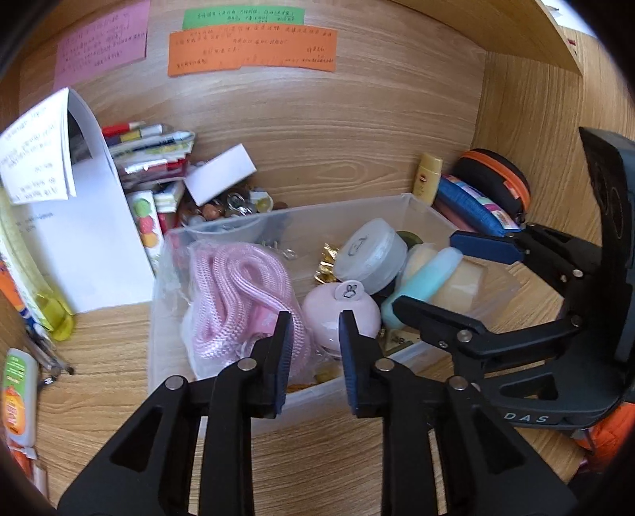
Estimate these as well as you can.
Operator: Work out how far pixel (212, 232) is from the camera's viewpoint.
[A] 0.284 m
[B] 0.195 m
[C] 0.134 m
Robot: [B] 0.195 m
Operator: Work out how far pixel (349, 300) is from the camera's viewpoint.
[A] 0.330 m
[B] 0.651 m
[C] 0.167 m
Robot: [C] 0.167 m
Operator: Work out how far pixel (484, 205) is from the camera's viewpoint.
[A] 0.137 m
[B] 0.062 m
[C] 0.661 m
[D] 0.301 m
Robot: [D] 0.301 m
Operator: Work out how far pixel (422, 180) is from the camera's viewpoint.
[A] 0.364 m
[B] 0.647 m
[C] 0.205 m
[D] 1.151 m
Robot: [A] 0.364 m
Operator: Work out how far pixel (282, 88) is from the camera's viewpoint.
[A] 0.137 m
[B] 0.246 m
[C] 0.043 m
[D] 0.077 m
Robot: [B] 0.246 m
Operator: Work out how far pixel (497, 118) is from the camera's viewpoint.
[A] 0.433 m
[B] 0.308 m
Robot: [B] 0.308 m
